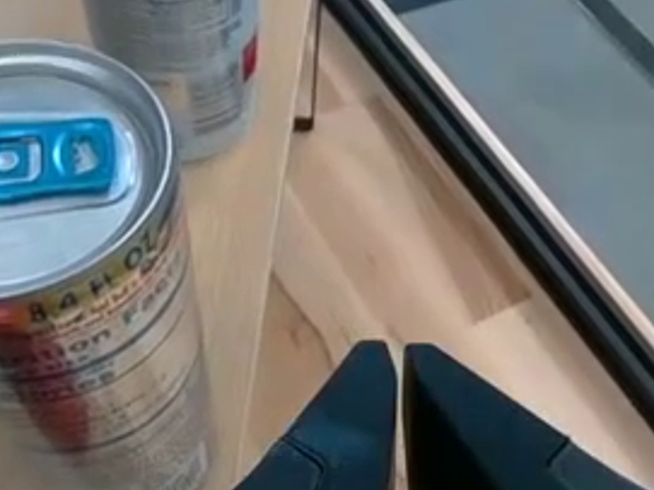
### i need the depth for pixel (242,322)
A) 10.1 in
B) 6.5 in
A

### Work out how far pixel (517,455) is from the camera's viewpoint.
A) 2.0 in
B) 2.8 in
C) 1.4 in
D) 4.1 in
B

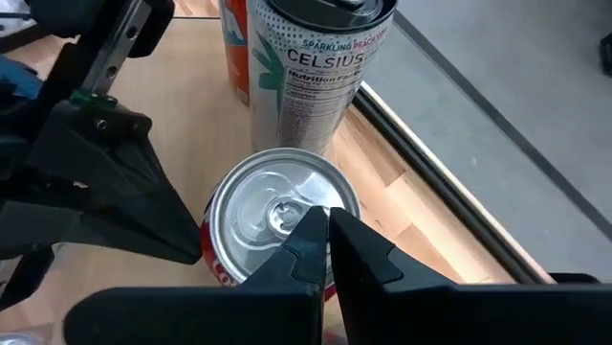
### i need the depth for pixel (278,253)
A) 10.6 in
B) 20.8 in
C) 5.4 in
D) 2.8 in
D

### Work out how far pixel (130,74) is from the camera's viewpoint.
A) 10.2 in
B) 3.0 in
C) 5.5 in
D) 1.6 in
A

